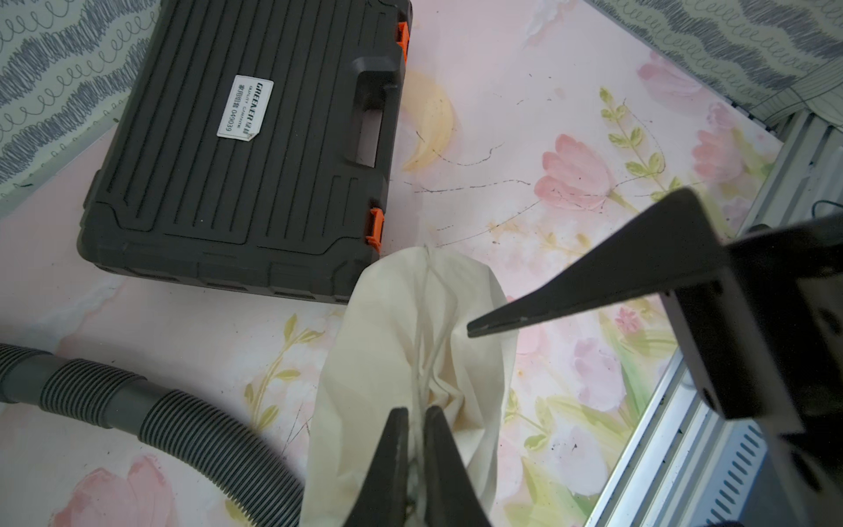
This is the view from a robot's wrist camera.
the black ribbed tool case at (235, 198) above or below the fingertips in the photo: above
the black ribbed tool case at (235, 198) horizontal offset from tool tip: left 17.3 cm
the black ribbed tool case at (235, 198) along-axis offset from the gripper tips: 21.5 cm
